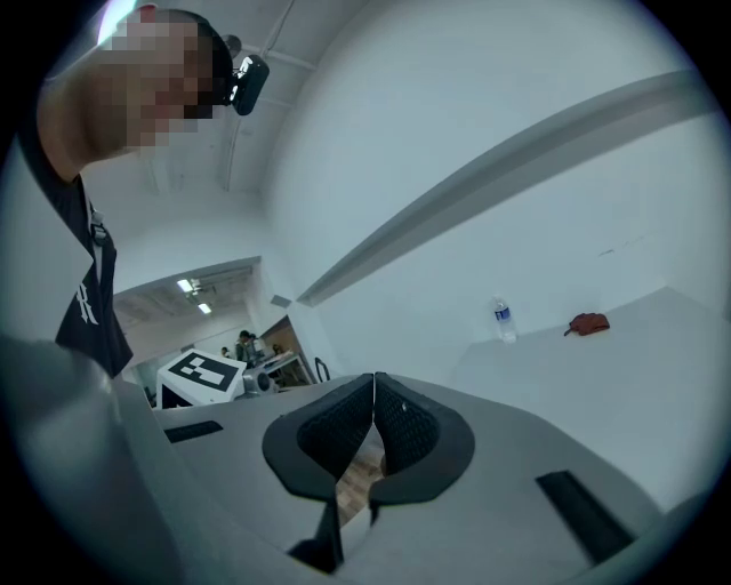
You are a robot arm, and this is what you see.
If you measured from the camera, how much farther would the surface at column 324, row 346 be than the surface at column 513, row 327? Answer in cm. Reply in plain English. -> Along the optical axis, the surface at column 324, row 346 lies beyond the surface at column 513, row 327 by 111.4 cm.
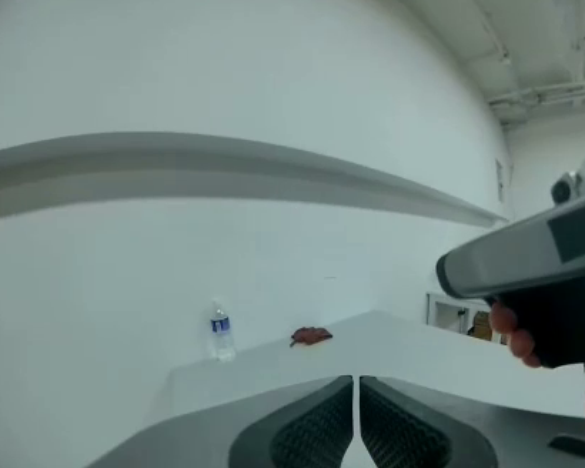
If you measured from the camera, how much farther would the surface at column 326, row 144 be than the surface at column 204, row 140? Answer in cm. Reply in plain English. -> Along the optical axis, the surface at column 326, row 144 lies beyond the surface at column 204, row 140 by 13.7 cm.
